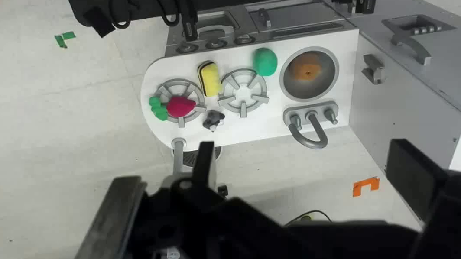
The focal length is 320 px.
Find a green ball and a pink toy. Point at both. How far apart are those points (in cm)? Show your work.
Green ball: pixel (264, 55), depth ≈ 78.6 cm
Pink toy: pixel (181, 105), depth ≈ 81.8 cm
Offset across the image ≈ 24.4 cm
Depth offset = 81.8 − 78.6 = 3.2 cm
Straight-line distance = √(offset across the image² + depth offset²) = √(24.4² + 3.2²) = 24.6 cm
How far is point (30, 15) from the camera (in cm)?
111.2
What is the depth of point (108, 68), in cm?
126.6
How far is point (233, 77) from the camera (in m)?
0.817
